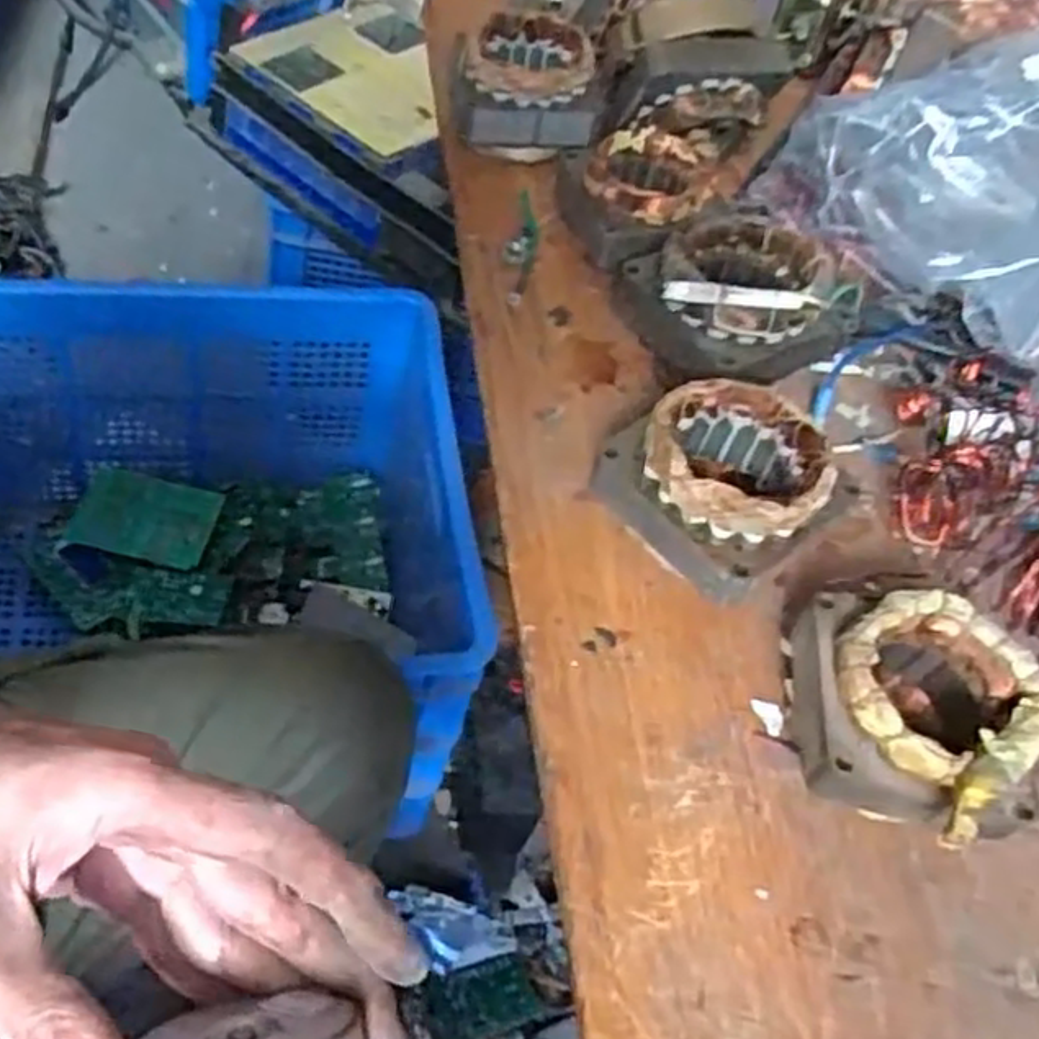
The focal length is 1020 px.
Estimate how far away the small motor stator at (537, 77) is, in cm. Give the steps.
Edges: (528, 11), (528, 162)
Actual size ≈ 8.6 cm
Size in pixels = 162 − 11 = 151 px
Depth = focal length × actual size / size in pixels = 1020 × 8.6 / 151 = 58.1 cm
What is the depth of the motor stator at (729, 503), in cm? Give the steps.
Edges: (623, 420), (779, 567)
Actual size ≈ 8.8 cm
Size in pixels = √((779 − 623)² + (567 − 420)²) = 214 px
Depth = focal length × actual size / size in pixels = 1020 × 8.8 / 214 = 41.9 cm
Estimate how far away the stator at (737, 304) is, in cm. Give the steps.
Edges: (614, 286), (861, 286)
Actual size ≈ 11.7 cm
Size in pixels = 861 − 614 = 247 px
Depth = focal length × actual size / size in pixels = 1020 × 11.7 / 247 = 48.3 cm
